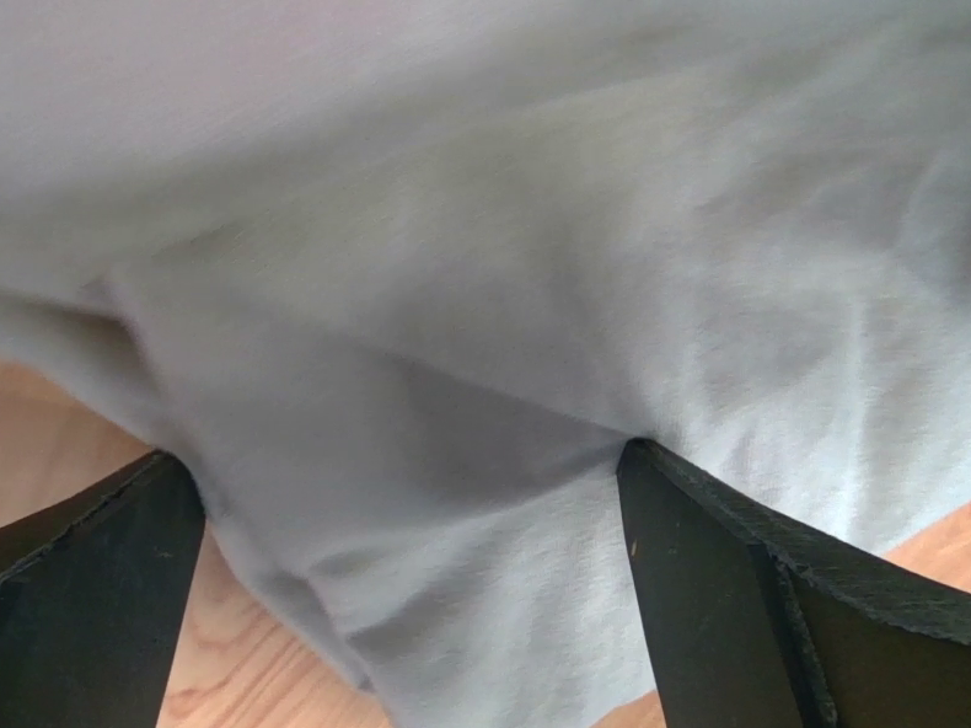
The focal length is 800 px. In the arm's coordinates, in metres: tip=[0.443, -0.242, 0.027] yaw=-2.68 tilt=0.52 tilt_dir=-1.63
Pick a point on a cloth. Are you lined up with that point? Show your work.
Cloth: at (436, 196)
Spot straight below the gripper: (413, 461)
Offset right in the picture: about 0.004 m
Offset up in the picture: about 0.049 m
Picture right, in the arm's axes = (cos(yaw), sin(yaw)) = (cos(-2.68), sin(-2.68)) = (-0.895, -0.445)
Picture up, in the arm's axes = (-sin(yaw), cos(yaw)) = (0.445, -0.895)
Move = offset right * picture right + offset up * picture up = 0.004 * (-0.895, -0.445) + 0.049 * (0.445, -0.895) = (0.018, -0.046) m
Goal = tip + move = (0.443, -0.242) + (0.018, -0.046) = (0.461, -0.288) m
Length of the move = sqrt(0.018^2 + (-0.046)^2) = 0.049 m
Lined up (within 0.02 m)? 0.049 >= 0.02, so no
